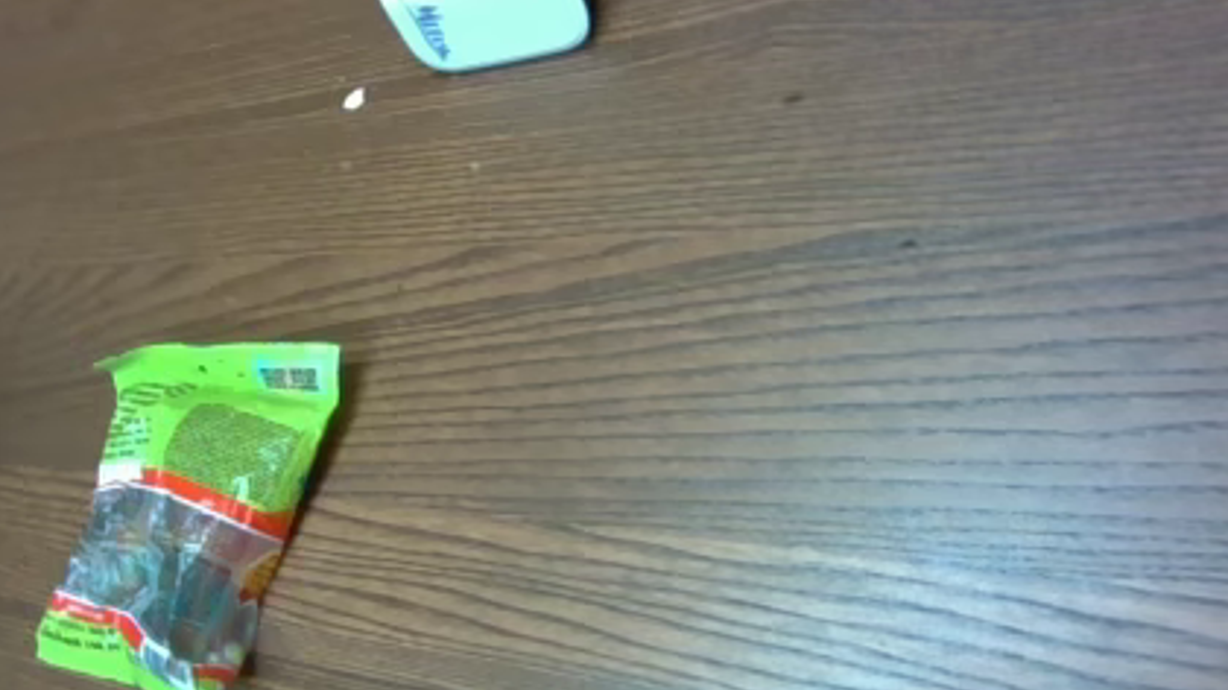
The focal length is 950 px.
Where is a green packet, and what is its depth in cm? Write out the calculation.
Location: (220, 404)
Edges: (113, 680), (230, 346)
Apparent span = sqrt((230 - 113)**2 + (680 - 346)**2) = 354 px
Physical span ~ 16.7 cm
Depth = focal length * physical span / apparent span = 950 * 16.7 / 354 = 44.8 cm
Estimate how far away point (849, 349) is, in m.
0.34
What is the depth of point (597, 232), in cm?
40.1
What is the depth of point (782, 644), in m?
0.33
